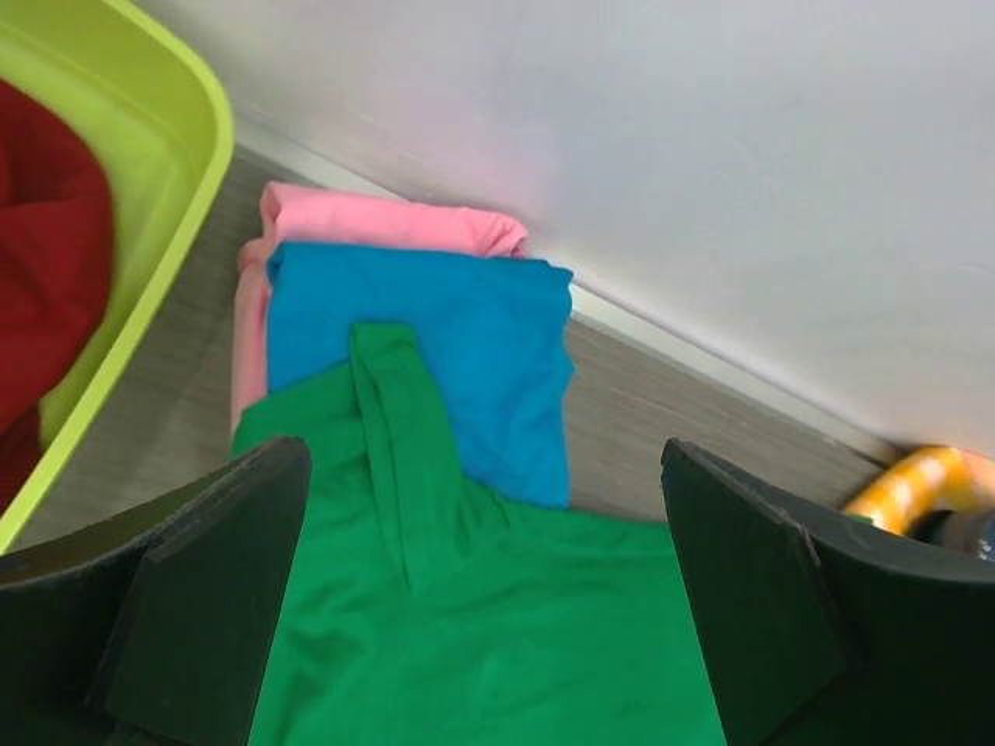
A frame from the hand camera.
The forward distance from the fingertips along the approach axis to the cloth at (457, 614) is fifty-eight millimetres.
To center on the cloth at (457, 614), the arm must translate left.
